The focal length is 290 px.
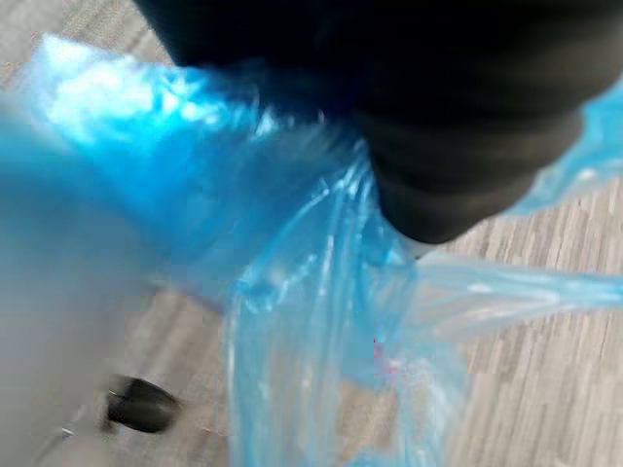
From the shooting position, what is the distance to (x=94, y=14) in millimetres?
565

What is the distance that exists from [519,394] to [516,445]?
0.14 metres

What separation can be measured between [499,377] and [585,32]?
993mm

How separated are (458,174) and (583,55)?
1.55 inches

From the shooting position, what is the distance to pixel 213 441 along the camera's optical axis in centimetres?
56.5

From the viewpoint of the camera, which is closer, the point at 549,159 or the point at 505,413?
the point at 549,159

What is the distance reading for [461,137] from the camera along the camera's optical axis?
2.96 inches

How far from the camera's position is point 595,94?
0.264 ft

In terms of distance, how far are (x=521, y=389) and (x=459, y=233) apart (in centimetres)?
102.6

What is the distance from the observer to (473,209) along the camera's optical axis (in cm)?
10.1

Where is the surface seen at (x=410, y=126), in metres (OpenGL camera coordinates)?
(0.024, 0.031, -0.078)

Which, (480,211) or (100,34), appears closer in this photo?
(480,211)

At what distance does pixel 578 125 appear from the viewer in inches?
3.22

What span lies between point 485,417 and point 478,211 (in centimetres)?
93.8

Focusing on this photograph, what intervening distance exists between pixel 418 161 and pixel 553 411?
1.21 metres

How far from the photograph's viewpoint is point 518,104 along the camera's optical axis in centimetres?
6.5

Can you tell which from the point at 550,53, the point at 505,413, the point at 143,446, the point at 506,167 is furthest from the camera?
the point at 505,413

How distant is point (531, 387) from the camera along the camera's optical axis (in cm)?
88.2

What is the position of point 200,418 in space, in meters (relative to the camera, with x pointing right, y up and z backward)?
(-0.230, -0.336, -0.560)

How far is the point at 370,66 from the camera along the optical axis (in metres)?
0.07

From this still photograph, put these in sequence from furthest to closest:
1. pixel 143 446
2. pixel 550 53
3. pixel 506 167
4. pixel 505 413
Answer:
pixel 505 413 > pixel 143 446 > pixel 506 167 > pixel 550 53

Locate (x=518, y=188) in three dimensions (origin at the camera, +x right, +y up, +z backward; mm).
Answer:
(66, 18, -99)

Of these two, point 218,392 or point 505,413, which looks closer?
point 218,392
